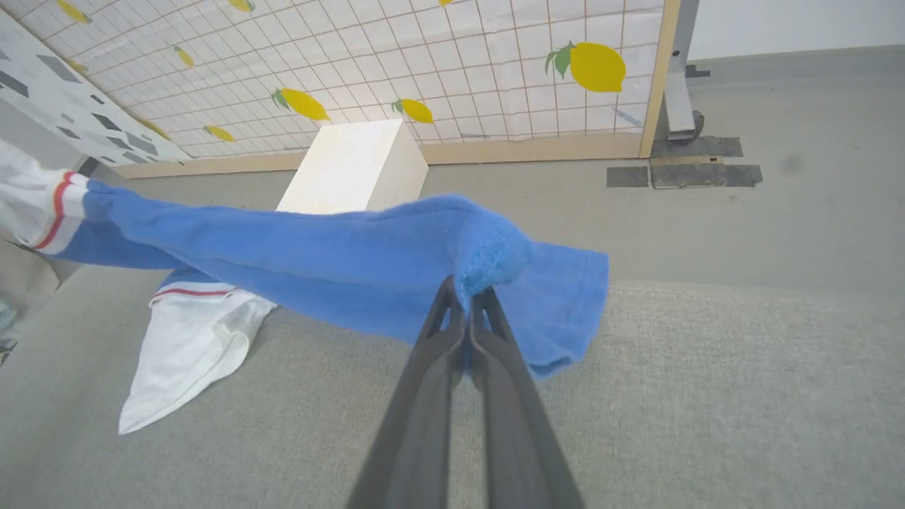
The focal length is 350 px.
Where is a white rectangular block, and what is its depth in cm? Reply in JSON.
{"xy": [353, 165], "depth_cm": 70.0}
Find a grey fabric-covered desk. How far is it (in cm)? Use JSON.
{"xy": [707, 396], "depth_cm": 17.2}
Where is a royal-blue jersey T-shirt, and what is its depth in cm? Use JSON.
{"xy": [319, 255], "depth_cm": 15.8}
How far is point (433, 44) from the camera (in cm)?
56.9
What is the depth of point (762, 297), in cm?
20.3
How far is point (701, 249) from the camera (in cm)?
53.8
